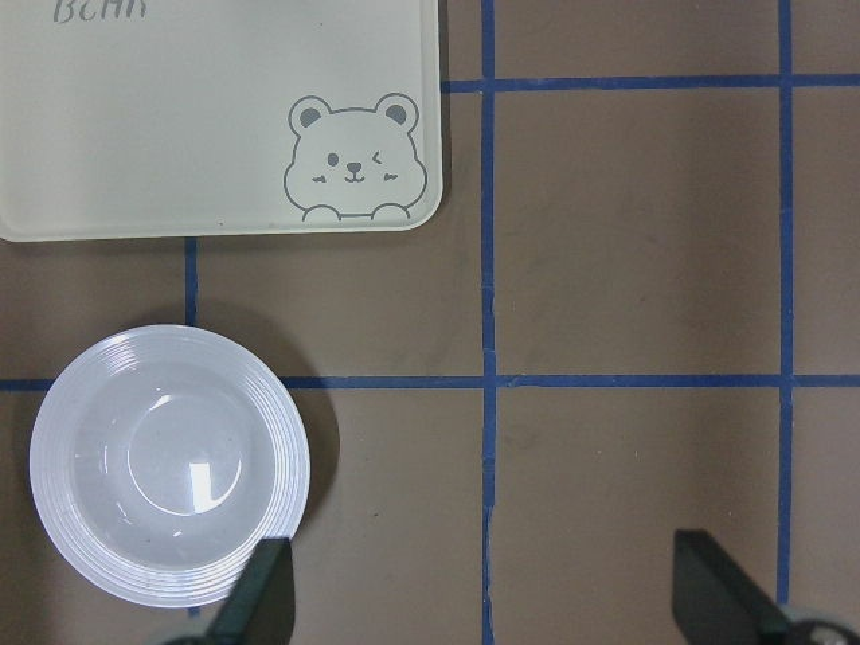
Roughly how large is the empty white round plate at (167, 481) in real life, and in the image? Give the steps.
True size ≈ 22.1 cm
Edges: (45, 399), (293, 535)
Apparent size = √((293 - 45)² + (535 - 399)²) = 283 px
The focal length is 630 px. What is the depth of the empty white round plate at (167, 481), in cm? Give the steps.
Depth = focal length × true size / apparent size = 630 × 22.1 / 283 = 49.2 cm
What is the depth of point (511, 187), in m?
0.504
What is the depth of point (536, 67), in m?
0.502
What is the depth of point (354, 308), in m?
0.509
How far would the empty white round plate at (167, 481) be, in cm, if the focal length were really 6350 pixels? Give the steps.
Depth = focal length × true size / apparent size = 6350 × 22.1 / 283 = 495.9 cm
